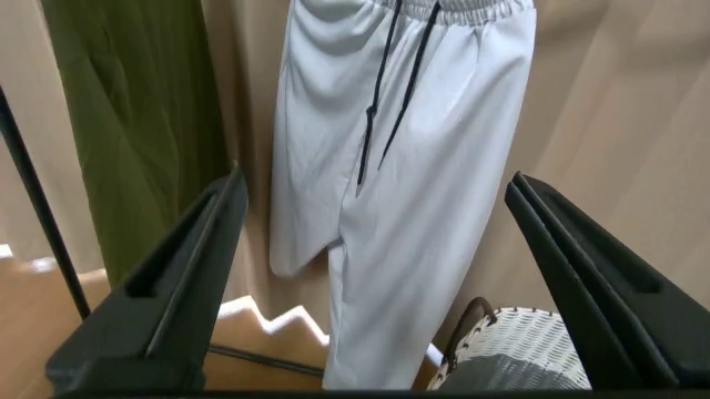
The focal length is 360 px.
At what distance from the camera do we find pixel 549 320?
66.9 cm

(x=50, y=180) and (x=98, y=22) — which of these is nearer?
(x=98, y=22)

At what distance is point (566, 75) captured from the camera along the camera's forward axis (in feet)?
2.157

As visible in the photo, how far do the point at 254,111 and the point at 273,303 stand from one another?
1.935ft

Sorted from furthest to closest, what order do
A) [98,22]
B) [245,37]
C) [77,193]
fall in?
[77,193]
[245,37]
[98,22]

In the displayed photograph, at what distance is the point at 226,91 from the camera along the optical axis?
70.5cm

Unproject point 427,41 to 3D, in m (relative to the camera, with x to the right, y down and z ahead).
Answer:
(0.082, -0.171, 0.388)

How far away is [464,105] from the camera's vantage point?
368 millimetres

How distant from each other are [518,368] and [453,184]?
21.49 inches

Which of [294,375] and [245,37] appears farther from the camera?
[294,375]

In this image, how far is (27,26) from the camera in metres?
0.653

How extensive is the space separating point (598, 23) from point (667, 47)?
0.139 m

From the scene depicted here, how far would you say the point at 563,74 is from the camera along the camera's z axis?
25.82 inches

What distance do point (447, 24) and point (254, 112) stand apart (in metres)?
0.467

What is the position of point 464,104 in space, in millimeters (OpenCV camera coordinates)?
(115, -97, 367)

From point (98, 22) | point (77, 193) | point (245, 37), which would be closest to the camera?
point (98, 22)

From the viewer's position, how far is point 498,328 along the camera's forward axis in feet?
2.172

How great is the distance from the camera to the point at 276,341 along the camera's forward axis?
977 millimetres

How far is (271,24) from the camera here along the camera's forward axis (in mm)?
627

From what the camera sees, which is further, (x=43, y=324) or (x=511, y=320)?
(x=43, y=324)

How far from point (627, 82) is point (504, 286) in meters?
0.458

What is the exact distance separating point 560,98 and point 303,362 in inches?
33.72

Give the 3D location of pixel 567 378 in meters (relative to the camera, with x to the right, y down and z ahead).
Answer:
(0.418, 0.347, 0.692)
